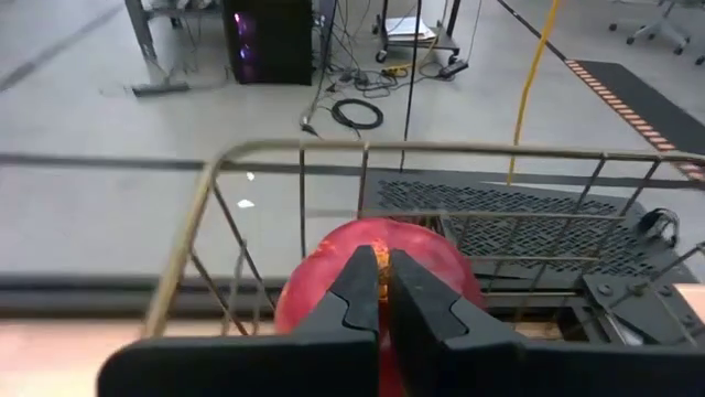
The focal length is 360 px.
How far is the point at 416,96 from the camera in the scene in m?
2.255

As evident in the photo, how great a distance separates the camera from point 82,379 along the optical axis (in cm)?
18.3

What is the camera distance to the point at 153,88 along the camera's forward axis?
1.966 meters

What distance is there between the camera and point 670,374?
36 millimetres

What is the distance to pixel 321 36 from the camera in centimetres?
216.4

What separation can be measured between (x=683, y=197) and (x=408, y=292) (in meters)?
2.358

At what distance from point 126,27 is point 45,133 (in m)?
1.377

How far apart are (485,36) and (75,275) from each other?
3.618 m

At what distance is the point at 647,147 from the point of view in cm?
211.0

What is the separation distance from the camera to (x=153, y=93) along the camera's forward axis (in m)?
1.978

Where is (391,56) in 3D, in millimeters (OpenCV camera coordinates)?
(257, -1033, 2567)

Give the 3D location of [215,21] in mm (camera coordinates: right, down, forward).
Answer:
(-1030, -1313, 2604)

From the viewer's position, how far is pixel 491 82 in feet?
8.314

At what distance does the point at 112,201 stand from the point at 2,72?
1403mm

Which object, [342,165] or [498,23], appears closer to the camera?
[342,165]

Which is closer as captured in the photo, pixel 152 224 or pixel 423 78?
pixel 152 224

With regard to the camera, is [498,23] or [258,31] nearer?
[258,31]

